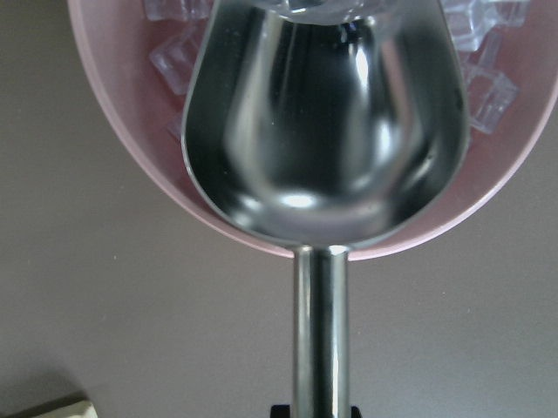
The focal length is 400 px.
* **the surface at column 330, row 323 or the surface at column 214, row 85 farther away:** The surface at column 214, row 85.
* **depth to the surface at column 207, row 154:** 152 millimetres.
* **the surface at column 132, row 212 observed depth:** 245 millimetres.
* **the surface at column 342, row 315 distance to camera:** 126 millimetres.
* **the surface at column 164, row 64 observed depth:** 206 millimetres.
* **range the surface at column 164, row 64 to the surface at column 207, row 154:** 82 millimetres.
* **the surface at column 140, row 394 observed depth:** 260 millimetres.
